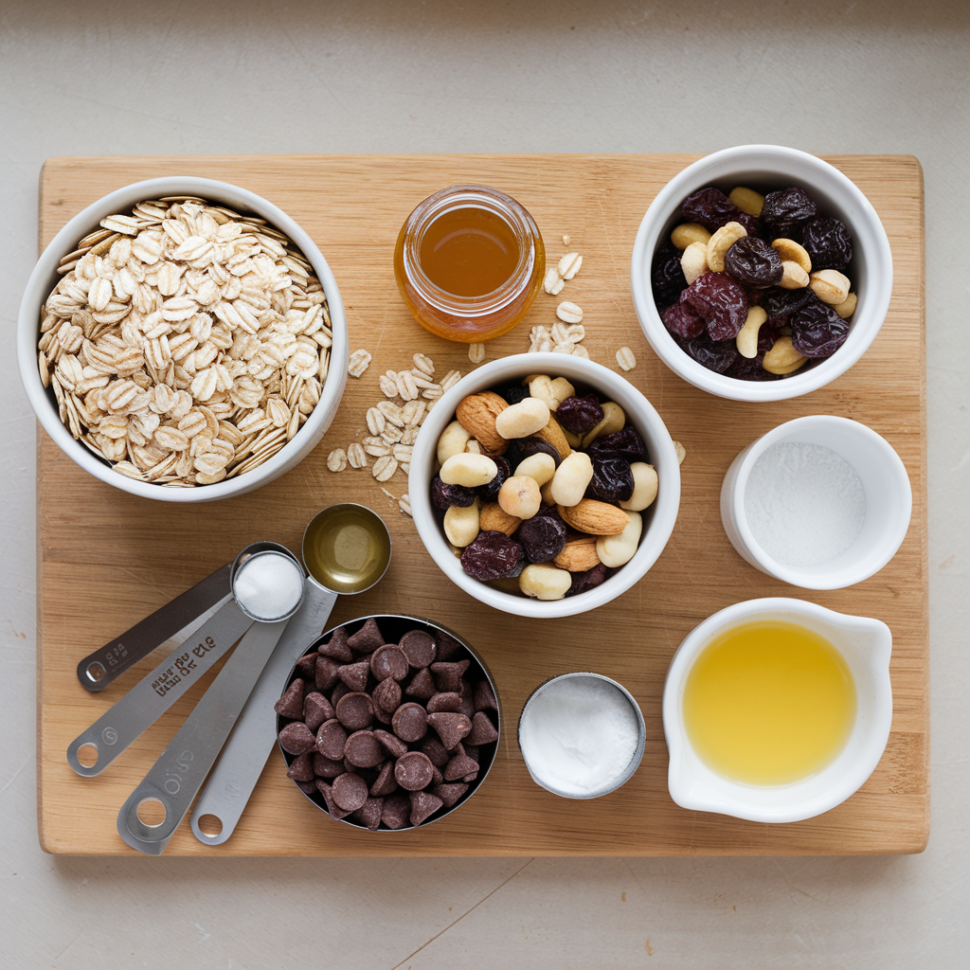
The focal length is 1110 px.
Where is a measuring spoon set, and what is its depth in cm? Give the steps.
Pixel: (242, 684)
Edges: (119, 833), (350, 503)
Apparent span = √((350 - 119)² + (833 - 503)²) = 403 px
Real span ≈ 14.9 cm
Depth = focal length · real span / apparent span = 1110 · 14.9 / 403 = 41.0 cm
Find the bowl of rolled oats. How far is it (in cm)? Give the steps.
Pixel: (184, 340)
Edges: (32, 274), (337, 404)
Apparent span = √((337 - 32)² + (404 - 274)²) = 332 px
Real span ≈ 11.2 cm
Depth = focal length · real span / apparent span = 1110 · 11.2 / 332 = 37.4 cm
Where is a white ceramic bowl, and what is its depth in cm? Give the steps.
Pixel: (48, 280)
Edges: (43, 254), (328, 426)
Apparent span = √((328 - 43)² + (426 - 254)²) = 333 px
Real span ≈ 11.3 cm
Depth = focal length · real span / apparent span = 1110 · 11.3 / 333 = 37.7 cm
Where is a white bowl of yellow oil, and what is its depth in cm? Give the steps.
Pixel: (776, 710)
Edges: (668, 785), (889, 631)
Apparent span = √((889 - 668)² + (785 - 631)²) = 269 px
Real span ≈ 10.1 cm
Depth = focal length · real span / apparent span = 1110 · 10.1 / 269 = 41.7 cm
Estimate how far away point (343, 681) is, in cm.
39.3
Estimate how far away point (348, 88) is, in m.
0.457
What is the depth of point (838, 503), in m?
0.412
